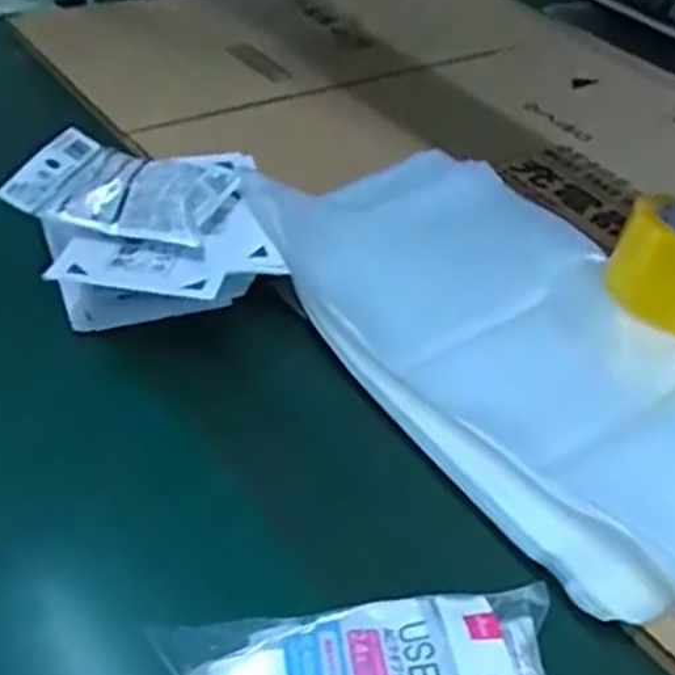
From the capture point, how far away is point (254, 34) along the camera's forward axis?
0.953 metres

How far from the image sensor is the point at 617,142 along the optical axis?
87.4 centimetres

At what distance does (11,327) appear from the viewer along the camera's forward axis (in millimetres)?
731

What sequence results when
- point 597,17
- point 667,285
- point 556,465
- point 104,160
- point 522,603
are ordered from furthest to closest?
point 597,17, point 104,160, point 667,285, point 556,465, point 522,603

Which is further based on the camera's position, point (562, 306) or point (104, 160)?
point (104, 160)

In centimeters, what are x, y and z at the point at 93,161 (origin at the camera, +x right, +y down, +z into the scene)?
(-17.0, -12.1, 63.1)

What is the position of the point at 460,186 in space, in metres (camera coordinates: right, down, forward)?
(0.093, -0.112, 0.659)

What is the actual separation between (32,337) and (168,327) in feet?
0.643

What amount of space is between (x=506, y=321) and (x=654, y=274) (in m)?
0.106

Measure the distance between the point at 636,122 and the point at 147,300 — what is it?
1.782 ft

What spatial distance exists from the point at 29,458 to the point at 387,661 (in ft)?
2.061

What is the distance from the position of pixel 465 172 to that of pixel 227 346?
0.230 m

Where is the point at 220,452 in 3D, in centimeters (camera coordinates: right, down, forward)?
(-9.4, 9.4, 69.7)

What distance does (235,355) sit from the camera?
0.631 m

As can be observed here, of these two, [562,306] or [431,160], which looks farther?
[431,160]

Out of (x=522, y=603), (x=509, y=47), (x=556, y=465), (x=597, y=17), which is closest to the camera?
(x=522, y=603)

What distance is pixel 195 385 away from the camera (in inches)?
25.52

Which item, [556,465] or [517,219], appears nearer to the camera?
[556,465]

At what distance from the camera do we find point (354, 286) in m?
0.550

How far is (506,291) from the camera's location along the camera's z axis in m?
0.575

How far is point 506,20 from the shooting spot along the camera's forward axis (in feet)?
2.945

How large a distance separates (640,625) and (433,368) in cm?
18.7

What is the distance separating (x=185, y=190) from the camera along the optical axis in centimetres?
58.5
